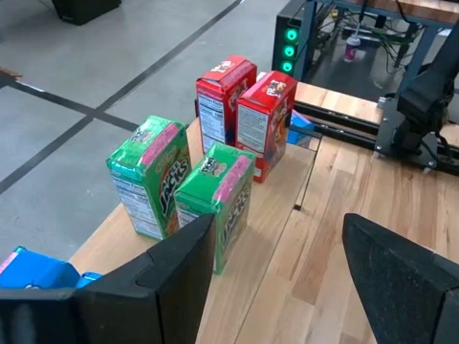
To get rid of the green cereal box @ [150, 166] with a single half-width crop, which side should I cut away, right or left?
left

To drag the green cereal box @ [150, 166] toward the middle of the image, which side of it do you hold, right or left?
right

